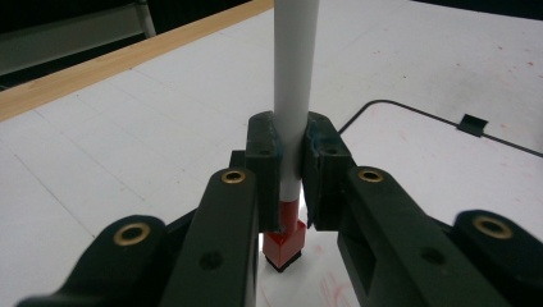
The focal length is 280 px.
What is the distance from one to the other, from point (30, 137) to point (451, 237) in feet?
0.85

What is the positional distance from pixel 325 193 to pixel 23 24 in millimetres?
1649

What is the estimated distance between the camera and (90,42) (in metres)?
1.41

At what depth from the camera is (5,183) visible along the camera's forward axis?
17.1cm

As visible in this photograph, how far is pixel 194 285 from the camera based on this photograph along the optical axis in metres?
0.05

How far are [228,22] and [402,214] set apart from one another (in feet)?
1.33

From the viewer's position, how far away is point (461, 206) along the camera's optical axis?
15.4 centimetres

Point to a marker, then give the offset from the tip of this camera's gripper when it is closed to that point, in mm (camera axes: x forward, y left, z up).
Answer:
[293, 96], offset (-20, -2, 13)

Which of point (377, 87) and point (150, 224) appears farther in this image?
point (377, 87)

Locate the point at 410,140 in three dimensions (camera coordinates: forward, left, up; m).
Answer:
(0.194, -0.097, 0.010)

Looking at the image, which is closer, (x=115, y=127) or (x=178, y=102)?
(x=115, y=127)

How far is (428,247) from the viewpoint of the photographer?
0.175ft

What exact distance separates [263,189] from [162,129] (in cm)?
15.1

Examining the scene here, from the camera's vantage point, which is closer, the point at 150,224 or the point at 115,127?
the point at 150,224

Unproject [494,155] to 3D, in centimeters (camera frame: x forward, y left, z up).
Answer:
(18.3, -14.8, -0.1)

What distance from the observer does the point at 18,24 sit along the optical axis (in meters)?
1.18

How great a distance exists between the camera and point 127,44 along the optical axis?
59.29 inches

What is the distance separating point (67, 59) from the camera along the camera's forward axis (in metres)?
1.42
